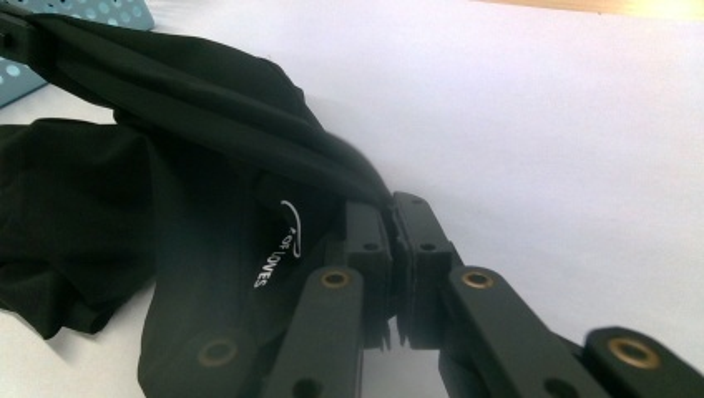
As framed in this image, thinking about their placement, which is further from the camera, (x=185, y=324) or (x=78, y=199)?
(x=78, y=199)

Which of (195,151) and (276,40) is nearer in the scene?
(195,151)

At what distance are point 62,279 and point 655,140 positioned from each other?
0.315m

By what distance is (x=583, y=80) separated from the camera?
23.9 cm

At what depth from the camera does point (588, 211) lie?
17.3 cm

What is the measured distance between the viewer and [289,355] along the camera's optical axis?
5.2 cm

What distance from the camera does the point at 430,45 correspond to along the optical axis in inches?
11.71

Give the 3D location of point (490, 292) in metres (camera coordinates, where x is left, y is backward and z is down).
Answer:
(-0.026, -0.066, 0.017)

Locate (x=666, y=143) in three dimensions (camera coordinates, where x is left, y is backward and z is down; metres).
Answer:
(-0.170, -0.193, -0.030)

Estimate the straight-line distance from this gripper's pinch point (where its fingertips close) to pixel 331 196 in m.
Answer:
0.031

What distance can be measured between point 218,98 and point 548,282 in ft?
0.507

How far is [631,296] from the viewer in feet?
0.473

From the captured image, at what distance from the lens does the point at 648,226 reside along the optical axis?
163mm

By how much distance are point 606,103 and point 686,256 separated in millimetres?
109

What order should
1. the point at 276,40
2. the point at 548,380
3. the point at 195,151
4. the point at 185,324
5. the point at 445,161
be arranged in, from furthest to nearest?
1. the point at 276,40
2. the point at 445,161
3. the point at 195,151
4. the point at 185,324
5. the point at 548,380

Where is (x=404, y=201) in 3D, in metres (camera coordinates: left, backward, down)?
(-0.016, -0.110, 0.001)

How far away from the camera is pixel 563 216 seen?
17.3 centimetres

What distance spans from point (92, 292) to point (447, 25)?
0.322 metres

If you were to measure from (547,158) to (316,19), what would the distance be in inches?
10.70

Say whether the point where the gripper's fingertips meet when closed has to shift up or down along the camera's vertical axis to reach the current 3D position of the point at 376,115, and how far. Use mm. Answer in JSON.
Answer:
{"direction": "up", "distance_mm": 64}

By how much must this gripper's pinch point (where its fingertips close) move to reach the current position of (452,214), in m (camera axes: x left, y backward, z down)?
(-0.043, -0.072, 0.002)

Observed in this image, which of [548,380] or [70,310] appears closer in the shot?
[548,380]

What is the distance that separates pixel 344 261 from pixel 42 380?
0.558 ft

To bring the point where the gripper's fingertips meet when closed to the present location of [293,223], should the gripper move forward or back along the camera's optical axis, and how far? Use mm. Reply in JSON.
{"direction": "forward", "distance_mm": 30}

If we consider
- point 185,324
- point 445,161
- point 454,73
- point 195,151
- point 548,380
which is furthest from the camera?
point 454,73

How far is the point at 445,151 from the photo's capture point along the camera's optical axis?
21.5 cm

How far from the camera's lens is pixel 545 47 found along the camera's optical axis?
0.272 m
